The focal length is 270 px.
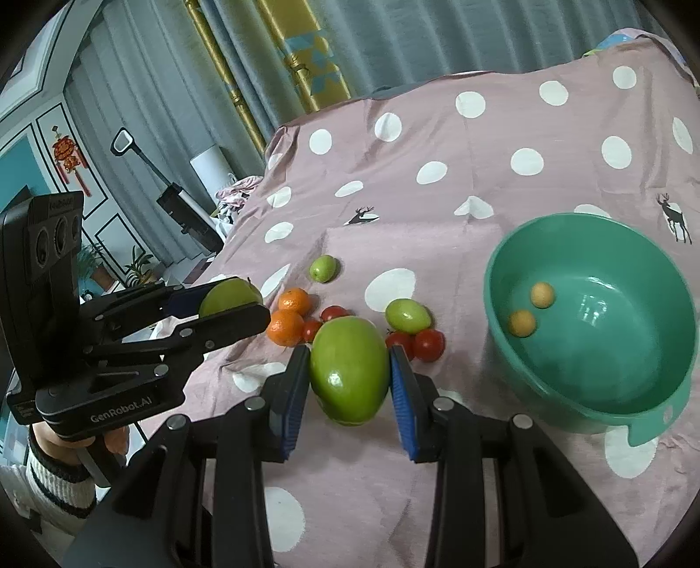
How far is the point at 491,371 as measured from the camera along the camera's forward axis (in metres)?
0.184

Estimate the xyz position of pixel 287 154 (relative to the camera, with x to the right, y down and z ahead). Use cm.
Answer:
(-17.7, -36.3, 66.7)

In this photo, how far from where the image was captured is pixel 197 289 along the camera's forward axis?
15.3 centimetres

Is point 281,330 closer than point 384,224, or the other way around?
point 281,330

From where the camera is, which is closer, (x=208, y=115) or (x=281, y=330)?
(x=281, y=330)

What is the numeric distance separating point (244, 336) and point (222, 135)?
1383 mm

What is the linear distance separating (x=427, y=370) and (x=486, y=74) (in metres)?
0.619

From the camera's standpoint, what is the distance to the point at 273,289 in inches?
14.88

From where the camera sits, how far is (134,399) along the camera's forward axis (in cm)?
7.1

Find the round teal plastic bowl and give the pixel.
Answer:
(586, 398)

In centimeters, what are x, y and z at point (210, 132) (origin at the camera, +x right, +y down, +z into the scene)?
(-74.2, -80.4, 110.0)

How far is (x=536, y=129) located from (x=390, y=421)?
1.845ft

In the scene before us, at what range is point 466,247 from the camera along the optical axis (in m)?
0.303

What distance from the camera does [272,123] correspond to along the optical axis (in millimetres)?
938

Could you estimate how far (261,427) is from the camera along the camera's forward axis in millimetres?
70

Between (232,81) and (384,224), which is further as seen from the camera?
(232,81)

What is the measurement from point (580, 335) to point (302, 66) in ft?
3.722

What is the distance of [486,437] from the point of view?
6.3 centimetres
